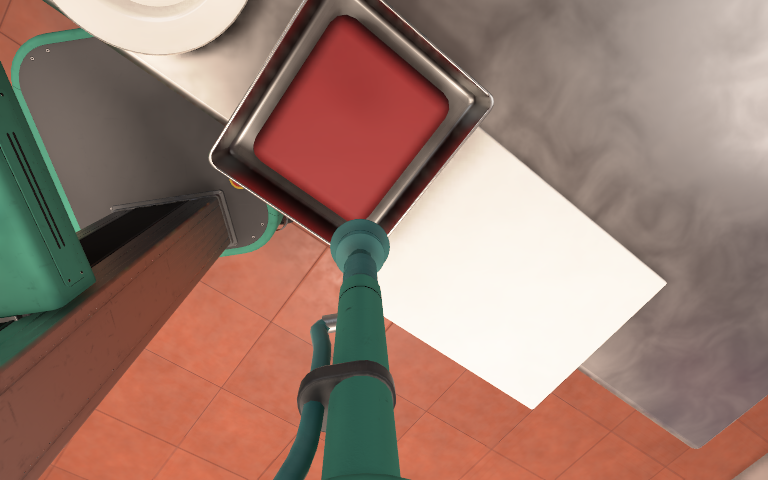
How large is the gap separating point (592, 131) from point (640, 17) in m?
0.098

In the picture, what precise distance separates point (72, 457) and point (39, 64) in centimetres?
146.8

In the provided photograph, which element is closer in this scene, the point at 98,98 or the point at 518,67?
the point at 518,67

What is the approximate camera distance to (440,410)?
1590mm

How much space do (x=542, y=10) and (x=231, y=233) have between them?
33.68 inches

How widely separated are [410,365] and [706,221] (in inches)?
47.34

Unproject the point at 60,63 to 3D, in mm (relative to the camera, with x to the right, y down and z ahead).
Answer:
(-678, -370, 876)

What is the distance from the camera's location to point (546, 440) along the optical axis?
5.476 ft

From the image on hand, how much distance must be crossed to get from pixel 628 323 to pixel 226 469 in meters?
1.687

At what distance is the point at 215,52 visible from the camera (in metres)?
0.352

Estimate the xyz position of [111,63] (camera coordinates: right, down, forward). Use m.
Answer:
(-0.574, -0.372, 0.880)

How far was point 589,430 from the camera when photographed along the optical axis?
1.661 m

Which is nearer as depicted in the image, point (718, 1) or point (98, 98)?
point (718, 1)

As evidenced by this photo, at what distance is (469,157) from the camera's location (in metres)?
0.388

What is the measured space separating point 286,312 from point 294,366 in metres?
0.221

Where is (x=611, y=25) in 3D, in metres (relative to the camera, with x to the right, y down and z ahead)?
(0.195, -0.184, 0.359)

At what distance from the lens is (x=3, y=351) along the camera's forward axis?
16.62 inches

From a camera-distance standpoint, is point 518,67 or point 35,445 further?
point 35,445

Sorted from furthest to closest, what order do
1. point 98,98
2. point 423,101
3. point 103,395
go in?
point 98,98, point 103,395, point 423,101

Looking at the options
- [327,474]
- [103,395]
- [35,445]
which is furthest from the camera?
[103,395]

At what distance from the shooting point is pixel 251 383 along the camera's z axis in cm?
150.5

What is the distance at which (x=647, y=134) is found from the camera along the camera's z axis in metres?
0.394

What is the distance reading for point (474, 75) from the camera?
368mm
